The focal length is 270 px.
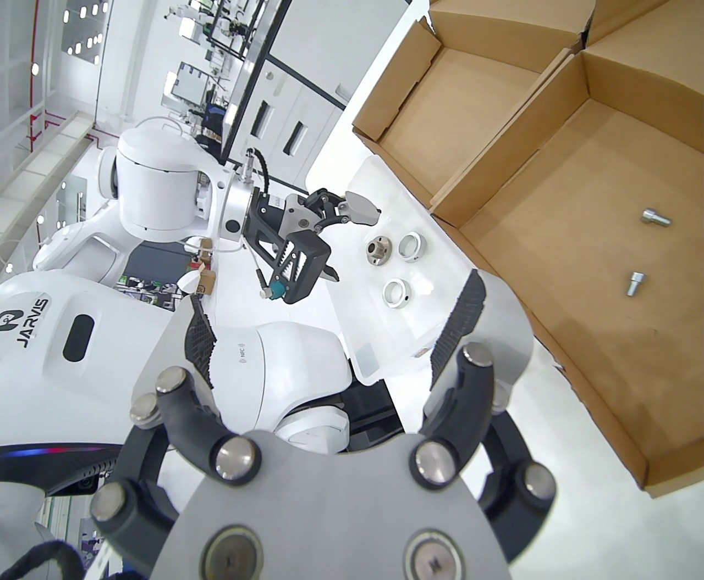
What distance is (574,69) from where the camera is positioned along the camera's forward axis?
0.239m

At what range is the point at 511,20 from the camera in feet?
0.955

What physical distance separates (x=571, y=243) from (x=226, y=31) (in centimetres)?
395.4

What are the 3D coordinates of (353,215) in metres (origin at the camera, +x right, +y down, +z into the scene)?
(0.016, -0.075, 0.314)

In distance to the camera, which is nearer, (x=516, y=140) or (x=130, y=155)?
(x=130, y=155)

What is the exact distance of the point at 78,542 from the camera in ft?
7.667

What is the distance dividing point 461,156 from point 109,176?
44.1 cm

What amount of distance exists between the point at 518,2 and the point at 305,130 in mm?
761

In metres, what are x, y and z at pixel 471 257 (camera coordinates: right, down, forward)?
(0.142, -0.022, 0.279)

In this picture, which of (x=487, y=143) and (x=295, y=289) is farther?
(x=487, y=143)

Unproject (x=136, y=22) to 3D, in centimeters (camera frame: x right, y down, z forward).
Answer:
(-375.6, -478.2, 447.1)

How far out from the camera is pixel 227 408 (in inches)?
16.15

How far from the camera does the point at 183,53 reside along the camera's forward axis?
16.509ft

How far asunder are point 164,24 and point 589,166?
24.001 ft

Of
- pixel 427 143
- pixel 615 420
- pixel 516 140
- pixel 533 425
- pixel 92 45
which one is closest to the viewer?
pixel 615 420

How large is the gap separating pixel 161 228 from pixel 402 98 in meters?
0.492

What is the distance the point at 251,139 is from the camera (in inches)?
35.68

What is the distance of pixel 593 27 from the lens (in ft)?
0.715

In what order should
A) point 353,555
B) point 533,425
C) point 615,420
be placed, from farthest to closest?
1. point 533,425
2. point 615,420
3. point 353,555

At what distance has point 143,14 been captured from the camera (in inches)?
173.15

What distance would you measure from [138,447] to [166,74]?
758.1 centimetres

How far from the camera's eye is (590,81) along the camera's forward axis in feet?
0.807

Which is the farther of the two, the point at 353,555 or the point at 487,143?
the point at 487,143
